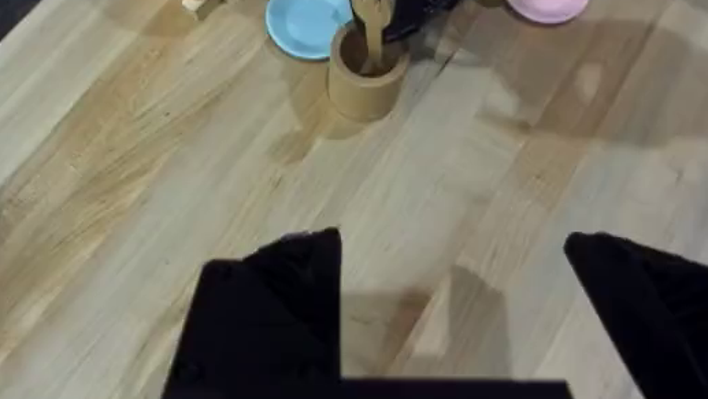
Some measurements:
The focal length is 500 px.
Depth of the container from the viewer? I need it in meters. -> 0.354 meters
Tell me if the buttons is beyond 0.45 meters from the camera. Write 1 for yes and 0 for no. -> The camera can't see the buttons from here.
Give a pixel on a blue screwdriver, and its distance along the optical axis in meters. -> This image doesn't seem to have a blue screwdriver in it.
